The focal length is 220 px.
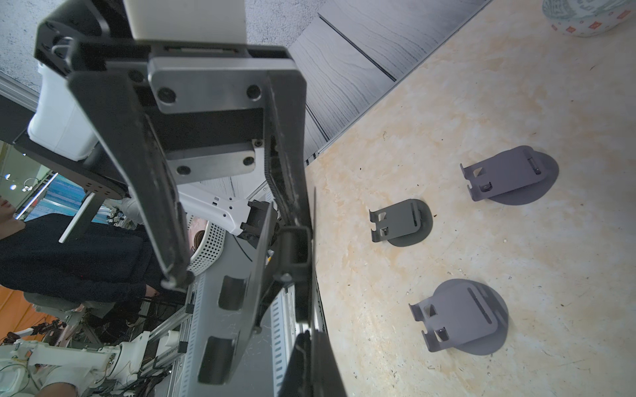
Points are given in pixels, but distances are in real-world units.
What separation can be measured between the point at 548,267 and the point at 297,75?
0.337 metres

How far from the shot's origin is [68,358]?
71.2 cm

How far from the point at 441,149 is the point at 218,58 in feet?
1.345

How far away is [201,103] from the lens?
94 millimetres

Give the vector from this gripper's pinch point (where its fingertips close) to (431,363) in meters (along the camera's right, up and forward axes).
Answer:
(0.152, -0.132, 0.192)

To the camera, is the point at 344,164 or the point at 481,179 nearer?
the point at 481,179

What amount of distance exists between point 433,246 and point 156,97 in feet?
1.201

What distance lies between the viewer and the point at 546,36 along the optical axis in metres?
0.360

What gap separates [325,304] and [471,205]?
0.950 feet

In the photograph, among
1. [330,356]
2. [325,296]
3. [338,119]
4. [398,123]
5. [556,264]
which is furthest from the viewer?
[338,119]

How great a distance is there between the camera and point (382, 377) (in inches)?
12.40

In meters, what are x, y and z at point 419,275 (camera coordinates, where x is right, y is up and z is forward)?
(0.162, -0.091, 0.338)

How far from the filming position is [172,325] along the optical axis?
75.5 cm

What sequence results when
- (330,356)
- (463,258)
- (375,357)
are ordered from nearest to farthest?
1. (330,356)
2. (463,258)
3. (375,357)

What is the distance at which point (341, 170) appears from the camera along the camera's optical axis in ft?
1.800

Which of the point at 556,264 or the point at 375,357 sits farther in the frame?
the point at 375,357

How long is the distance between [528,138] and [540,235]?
0.137 metres

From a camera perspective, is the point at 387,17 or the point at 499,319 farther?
the point at 387,17

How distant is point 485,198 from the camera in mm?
308

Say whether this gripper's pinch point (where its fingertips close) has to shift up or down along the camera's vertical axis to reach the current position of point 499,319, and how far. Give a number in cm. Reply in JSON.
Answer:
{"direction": "down", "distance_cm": 6.8}

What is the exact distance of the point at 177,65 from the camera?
84mm

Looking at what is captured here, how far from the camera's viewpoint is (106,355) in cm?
76.9

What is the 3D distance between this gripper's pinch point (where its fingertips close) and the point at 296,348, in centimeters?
1.5

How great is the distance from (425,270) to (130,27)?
37.6cm

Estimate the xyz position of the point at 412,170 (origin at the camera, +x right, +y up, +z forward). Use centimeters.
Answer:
(18.7, 7.1, 41.9)

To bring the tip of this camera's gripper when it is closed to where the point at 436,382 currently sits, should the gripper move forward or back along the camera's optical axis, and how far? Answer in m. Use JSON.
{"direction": "forward", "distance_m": 0.181}

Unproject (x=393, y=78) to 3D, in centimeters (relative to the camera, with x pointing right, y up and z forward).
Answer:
(21.2, 32.8, 59.3)
